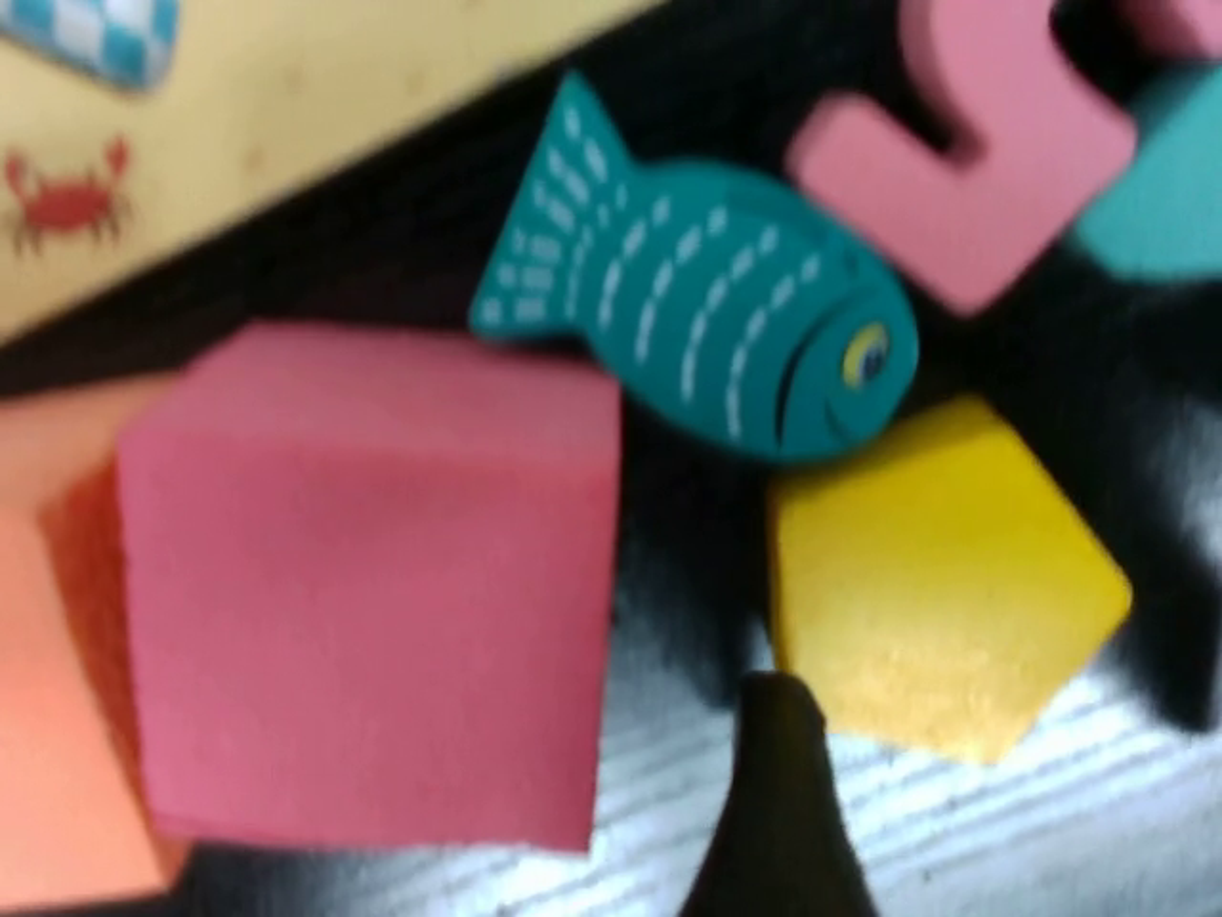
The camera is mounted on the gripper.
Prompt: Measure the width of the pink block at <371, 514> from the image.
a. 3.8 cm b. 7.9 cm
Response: a

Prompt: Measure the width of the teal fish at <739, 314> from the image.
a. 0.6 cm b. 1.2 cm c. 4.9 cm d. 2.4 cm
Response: d

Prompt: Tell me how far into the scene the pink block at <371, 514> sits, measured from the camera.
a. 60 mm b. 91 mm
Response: b

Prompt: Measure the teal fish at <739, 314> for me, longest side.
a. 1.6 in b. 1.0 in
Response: a

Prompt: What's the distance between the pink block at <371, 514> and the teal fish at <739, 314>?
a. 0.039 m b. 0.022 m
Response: a

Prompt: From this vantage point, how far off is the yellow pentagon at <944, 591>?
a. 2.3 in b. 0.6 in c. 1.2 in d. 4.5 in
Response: d

